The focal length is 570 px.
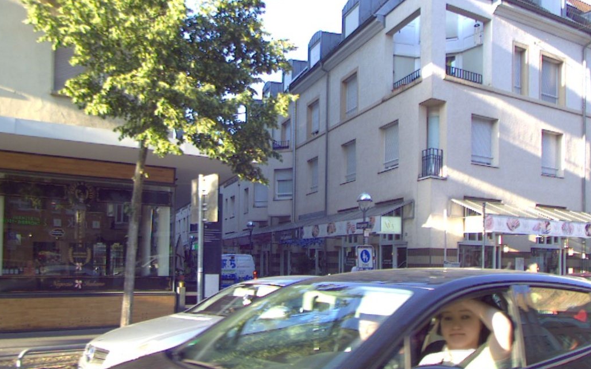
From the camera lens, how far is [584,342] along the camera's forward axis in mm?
3343

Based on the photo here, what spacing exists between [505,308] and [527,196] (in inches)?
804

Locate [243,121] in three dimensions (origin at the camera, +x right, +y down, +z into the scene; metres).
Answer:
(-0.87, -0.98, 9.34)

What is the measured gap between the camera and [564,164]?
77.4 ft

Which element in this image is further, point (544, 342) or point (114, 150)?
point (114, 150)

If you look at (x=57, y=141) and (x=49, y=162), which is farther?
(x=49, y=162)

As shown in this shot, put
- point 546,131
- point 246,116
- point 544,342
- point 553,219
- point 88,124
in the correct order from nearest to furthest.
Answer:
point 544,342
point 246,116
point 88,124
point 553,219
point 546,131

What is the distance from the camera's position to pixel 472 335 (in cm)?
321

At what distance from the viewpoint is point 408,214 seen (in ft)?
64.8

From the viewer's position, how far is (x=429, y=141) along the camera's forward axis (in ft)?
66.6

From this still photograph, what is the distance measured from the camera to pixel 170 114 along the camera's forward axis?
7815 mm

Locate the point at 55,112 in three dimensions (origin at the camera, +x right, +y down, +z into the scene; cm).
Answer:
(-522, -152, 1207)

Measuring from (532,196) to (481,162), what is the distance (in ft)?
10.0

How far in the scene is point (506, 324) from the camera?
9.24ft

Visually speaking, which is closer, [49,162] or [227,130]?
[227,130]

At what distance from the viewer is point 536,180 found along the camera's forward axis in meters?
22.4

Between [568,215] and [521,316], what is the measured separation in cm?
2019

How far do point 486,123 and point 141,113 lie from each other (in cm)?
1546

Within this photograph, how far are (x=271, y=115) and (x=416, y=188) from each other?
36.8 feet

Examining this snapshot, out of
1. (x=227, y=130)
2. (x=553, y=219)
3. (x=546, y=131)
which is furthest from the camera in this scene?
(x=546, y=131)

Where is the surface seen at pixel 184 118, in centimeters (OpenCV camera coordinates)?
(-153, -86, 778)

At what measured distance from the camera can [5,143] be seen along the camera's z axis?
11.1 metres

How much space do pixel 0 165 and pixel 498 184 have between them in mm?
16425
